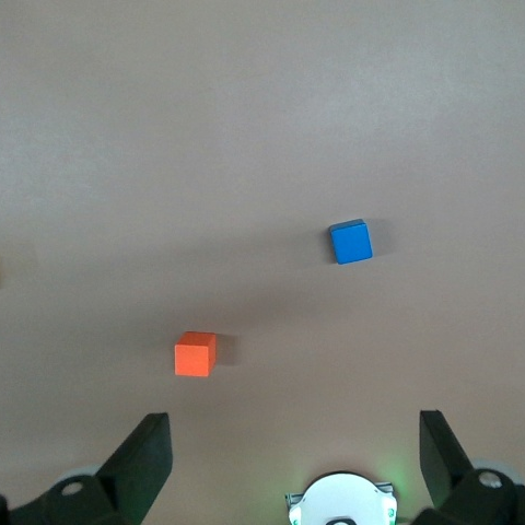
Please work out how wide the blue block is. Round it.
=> 2 in.
